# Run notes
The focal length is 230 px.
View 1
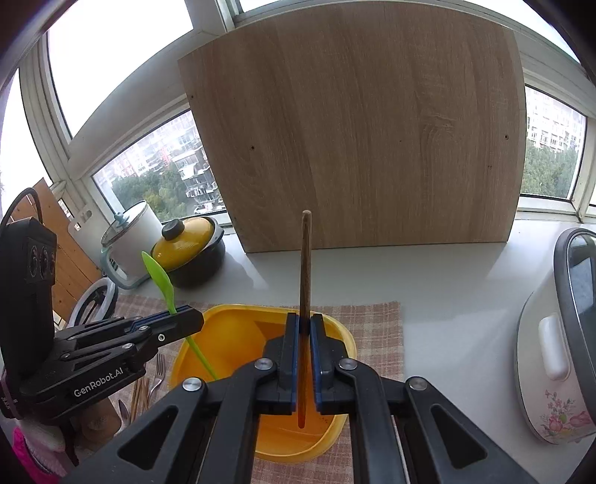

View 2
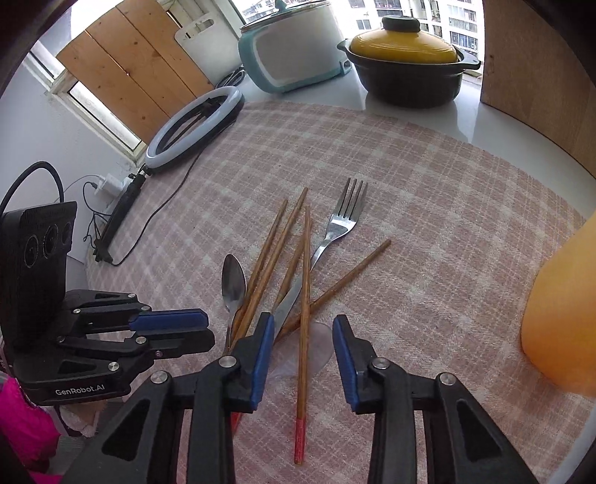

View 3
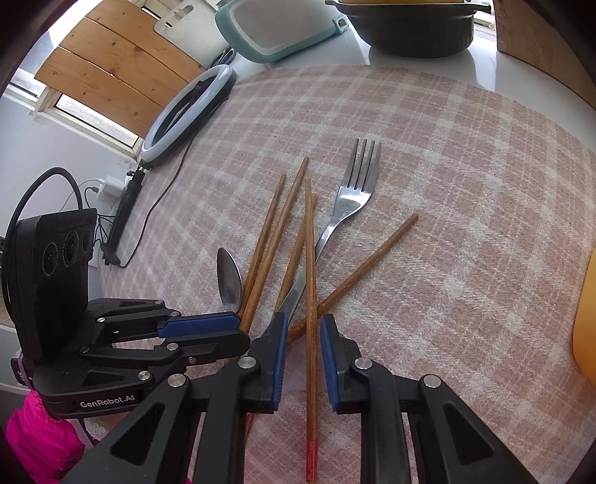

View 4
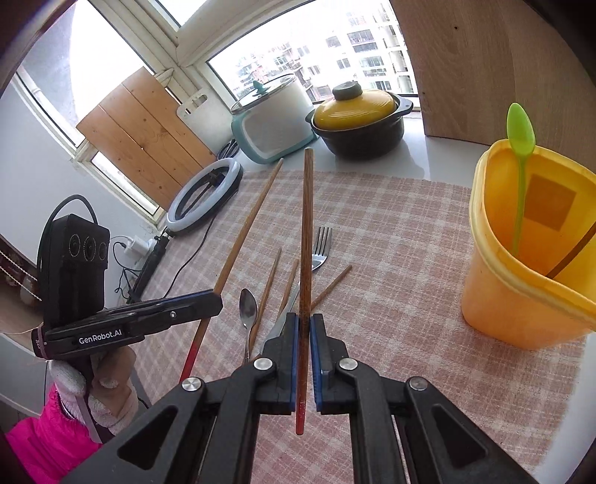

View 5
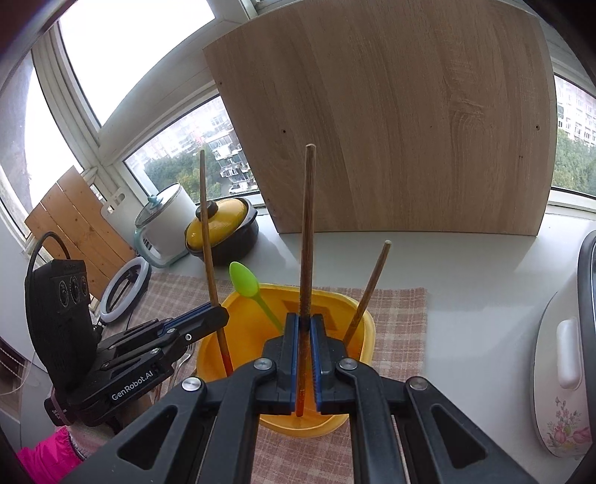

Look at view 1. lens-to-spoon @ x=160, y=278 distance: 14 centimetres.
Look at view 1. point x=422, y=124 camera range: 25 centimetres.
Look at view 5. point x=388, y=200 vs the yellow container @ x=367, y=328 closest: The yellow container @ x=367, y=328.
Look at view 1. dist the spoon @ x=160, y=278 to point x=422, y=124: 36 centimetres.
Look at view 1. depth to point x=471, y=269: 31 centimetres.
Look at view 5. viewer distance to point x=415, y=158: 29 centimetres.
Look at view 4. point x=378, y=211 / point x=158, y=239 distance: 53 centimetres.
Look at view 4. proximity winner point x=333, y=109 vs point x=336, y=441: Point x=336, y=441.
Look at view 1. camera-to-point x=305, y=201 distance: 37 centimetres.
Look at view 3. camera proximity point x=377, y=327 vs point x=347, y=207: Point x=377, y=327.
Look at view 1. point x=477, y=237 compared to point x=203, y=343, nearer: Point x=203, y=343.
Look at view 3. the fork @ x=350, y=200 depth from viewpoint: 15 centimetres.
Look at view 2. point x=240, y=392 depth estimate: 7 centimetres.
